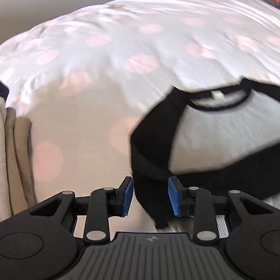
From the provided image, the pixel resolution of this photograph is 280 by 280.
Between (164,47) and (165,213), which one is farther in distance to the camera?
(164,47)

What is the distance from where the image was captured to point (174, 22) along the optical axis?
48.8 centimetres

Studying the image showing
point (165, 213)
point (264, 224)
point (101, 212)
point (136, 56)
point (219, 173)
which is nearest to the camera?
point (264, 224)

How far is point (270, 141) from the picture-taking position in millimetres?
253

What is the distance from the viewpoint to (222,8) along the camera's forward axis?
1.845ft

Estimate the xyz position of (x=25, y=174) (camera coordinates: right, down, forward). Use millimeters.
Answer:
(-173, 52, 242)

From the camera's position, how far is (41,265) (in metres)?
0.043

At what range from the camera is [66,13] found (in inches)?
46.21

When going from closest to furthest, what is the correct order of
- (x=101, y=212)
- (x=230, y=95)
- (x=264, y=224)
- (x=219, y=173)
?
(x=264, y=224) → (x=101, y=212) → (x=219, y=173) → (x=230, y=95)

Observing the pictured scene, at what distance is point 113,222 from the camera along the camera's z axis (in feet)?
0.728

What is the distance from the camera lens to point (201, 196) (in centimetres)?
9.4

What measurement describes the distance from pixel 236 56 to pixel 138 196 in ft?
1.271

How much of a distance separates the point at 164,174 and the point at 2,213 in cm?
21.1

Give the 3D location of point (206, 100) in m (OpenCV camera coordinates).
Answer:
(0.115, -0.070, 0.309)

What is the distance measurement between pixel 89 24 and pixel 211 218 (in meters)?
0.665

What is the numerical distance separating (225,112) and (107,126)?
0.196m

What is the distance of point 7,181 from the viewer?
204 millimetres

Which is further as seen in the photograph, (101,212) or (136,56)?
(136,56)

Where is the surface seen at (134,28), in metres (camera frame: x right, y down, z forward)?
(-0.020, -0.326, 0.482)

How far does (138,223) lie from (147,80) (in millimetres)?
254

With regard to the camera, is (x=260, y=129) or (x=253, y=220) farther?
(x=260, y=129)

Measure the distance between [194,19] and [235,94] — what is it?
360mm

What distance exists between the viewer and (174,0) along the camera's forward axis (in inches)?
24.49
